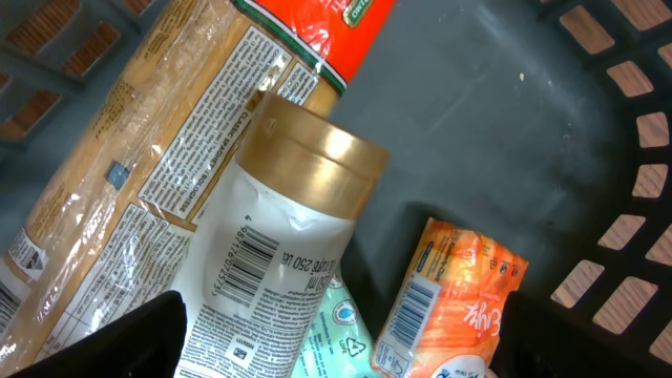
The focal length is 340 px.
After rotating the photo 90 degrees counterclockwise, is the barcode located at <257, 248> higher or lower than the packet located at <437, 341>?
lower
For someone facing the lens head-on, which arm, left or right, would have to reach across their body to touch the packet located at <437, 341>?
right
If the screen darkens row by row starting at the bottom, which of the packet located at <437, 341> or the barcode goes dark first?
the packet
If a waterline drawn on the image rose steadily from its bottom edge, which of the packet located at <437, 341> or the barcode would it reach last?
the barcode
